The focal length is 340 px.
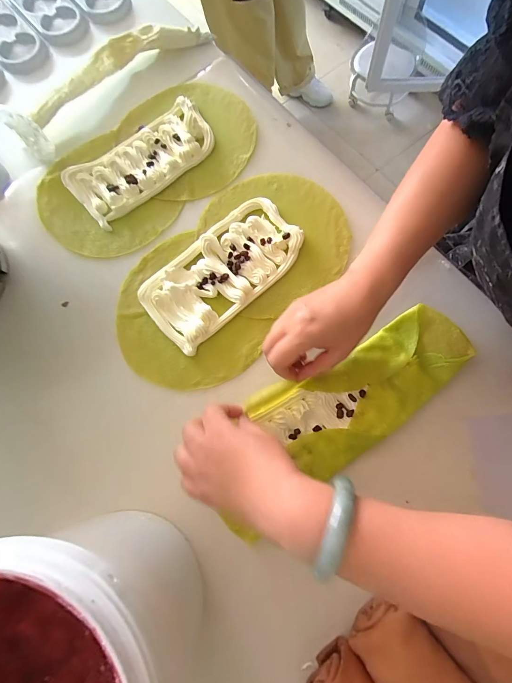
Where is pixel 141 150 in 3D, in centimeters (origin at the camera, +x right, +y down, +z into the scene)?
(-16.5, -27.8, 47.9)

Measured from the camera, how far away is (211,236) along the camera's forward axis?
1.416 feet

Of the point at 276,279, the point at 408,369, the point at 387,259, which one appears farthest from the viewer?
the point at 276,279

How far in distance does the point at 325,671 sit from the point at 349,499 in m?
0.21

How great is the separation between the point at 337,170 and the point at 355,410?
0.35 metres

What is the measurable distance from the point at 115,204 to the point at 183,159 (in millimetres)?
115

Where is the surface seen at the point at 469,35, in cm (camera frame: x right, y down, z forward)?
(103.8, -148.4, 145.6)

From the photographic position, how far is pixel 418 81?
1416 mm

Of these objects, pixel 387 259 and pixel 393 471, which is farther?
pixel 393 471

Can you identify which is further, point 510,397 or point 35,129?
point 35,129

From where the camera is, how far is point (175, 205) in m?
0.47

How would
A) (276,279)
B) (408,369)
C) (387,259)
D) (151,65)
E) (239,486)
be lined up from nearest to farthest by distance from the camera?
(239,486) → (387,259) → (408,369) → (276,279) → (151,65)

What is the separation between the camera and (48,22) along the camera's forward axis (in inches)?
21.91

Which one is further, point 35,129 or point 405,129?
point 405,129

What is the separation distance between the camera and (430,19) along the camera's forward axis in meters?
1.39

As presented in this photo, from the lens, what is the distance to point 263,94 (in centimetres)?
49.4

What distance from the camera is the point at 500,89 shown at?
253mm

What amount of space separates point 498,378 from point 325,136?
1.69 m

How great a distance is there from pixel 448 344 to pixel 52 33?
2.571 feet

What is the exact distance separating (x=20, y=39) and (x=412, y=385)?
0.82 m

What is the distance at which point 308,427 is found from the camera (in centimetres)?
38.2

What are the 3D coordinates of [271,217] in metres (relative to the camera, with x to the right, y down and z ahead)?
(0.023, -0.169, 0.442)

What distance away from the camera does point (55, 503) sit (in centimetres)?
56.3
